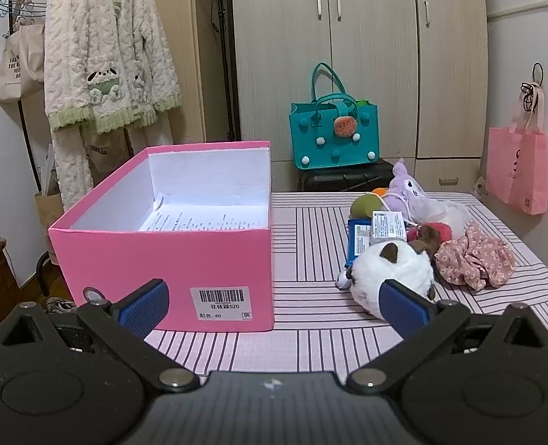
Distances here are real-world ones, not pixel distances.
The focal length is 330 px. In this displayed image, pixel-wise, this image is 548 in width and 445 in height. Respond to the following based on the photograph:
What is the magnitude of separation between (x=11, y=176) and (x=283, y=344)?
1.387 m

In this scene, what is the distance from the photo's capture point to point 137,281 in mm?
260

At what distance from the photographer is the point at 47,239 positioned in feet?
3.870

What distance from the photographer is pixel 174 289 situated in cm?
25.9

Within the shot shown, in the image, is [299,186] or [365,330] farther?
[299,186]

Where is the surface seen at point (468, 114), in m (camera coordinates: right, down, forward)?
(0.791, -0.427, 1.110)

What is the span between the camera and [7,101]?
0.914 m

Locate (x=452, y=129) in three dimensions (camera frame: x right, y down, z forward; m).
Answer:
(0.718, -0.365, 1.143)

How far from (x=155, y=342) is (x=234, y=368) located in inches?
3.13

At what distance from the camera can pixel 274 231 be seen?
454 millimetres

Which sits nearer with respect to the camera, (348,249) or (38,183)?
(348,249)

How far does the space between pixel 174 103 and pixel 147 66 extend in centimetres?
17.7

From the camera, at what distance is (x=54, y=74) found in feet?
2.137

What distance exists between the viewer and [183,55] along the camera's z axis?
3.662ft

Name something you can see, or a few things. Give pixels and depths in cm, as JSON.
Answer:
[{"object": "open pink box", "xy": [162, 260], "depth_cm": 24.5}, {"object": "fluffy robe", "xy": [104, 57], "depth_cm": 77.7}, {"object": "green ball", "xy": [364, 207], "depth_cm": 44.4}, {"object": "purple plush", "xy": [408, 189], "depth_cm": 45.6}, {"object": "pink bag", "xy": [518, 172], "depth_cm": 85.3}, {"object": "striped table", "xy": [302, 343], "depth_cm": 27.0}]

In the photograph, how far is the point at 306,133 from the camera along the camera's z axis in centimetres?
99.3

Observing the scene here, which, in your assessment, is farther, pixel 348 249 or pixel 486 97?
pixel 486 97

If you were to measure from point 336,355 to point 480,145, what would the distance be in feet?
4.278
